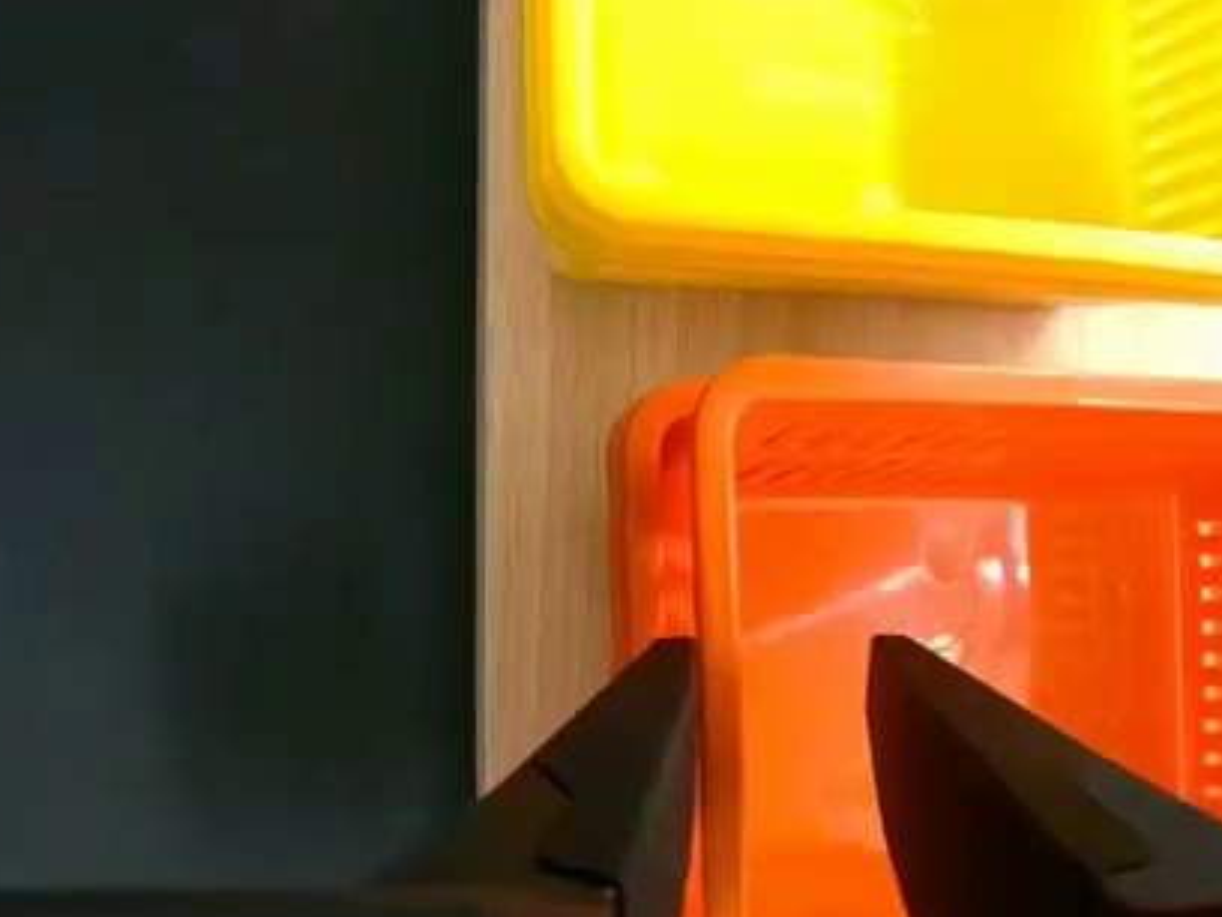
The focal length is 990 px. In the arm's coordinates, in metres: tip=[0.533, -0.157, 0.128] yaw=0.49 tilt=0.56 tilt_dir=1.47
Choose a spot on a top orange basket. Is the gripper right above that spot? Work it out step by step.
Top orange basket: pixel (1112, 651)
Where the gripper would land: (582, 662)
Offset right in the picture ≈ 0.105 m
Offset up in the picture ≈ 0.003 m
Picture right, in the arm's axes = (cos(yaw), sin(yaw)) = (cos(0.49), sin(0.49)) = (0.882, 0.471)
Picture up, in the arm's axes = (-sin(yaw), cos(yaw)) = (-0.471, 0.882)
Move = offset right · picture right + offset up · picture up = 0.105 · (0.882, 0.471) + 0.003 · (-0.471, 0.882) = (0.091, 0.052) m
Target = tip + move = (0.533, -0.157) + (0.091, 0.052) = (0.624, -0.105) m
Distance to move = √(0.091² + 0.052²) = 0.105 m
Lined up (within 0.02 m)? 0.105 ≥ 0.02, so no
